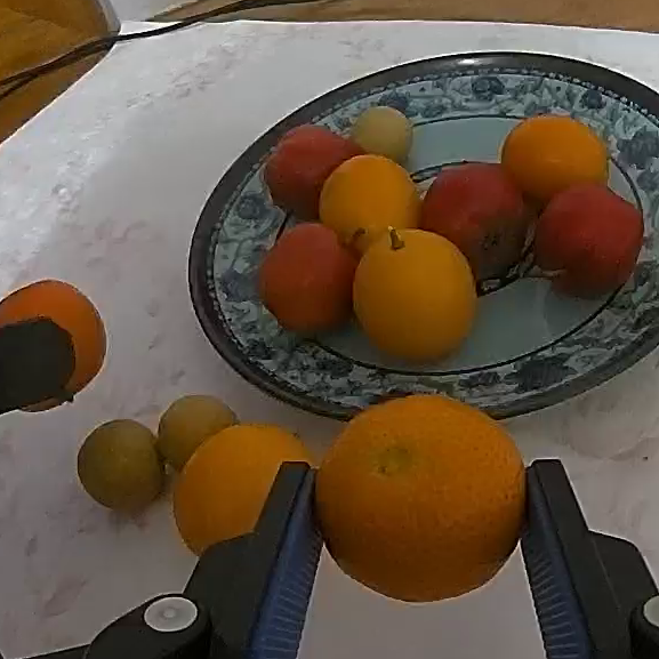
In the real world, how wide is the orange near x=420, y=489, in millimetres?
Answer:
~33 mm
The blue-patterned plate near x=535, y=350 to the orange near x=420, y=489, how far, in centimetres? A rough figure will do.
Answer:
~10 cm
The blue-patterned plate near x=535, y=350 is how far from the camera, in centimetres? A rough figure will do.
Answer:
~19 cm
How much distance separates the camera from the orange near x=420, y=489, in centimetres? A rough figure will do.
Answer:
~10 cm
